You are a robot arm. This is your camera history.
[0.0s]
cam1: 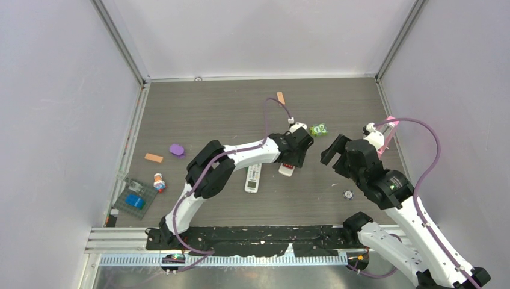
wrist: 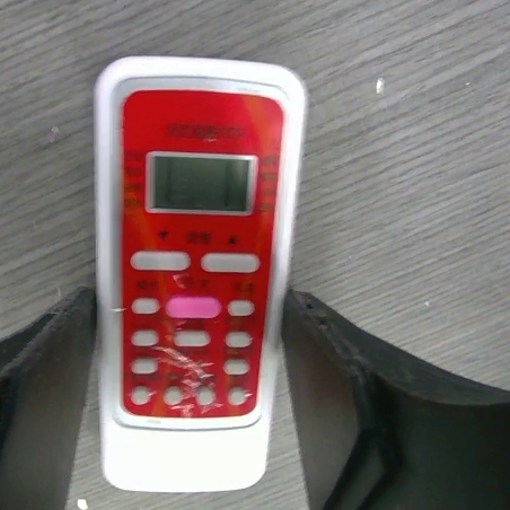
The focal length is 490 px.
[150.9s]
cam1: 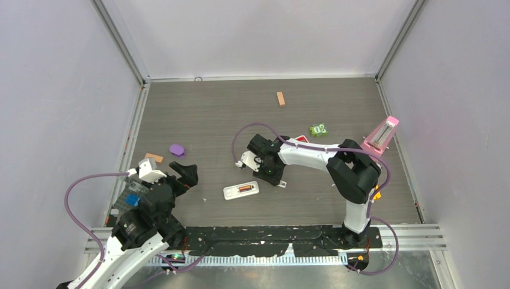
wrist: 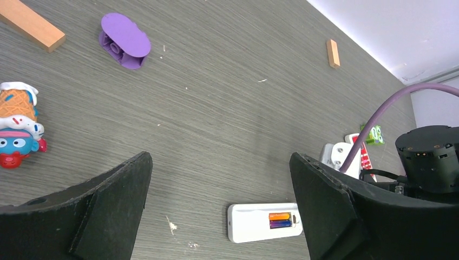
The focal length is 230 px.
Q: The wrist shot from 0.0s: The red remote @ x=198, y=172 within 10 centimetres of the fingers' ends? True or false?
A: true
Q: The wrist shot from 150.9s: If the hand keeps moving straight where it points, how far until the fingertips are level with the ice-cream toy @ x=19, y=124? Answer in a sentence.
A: It's 5.1 centimetres.
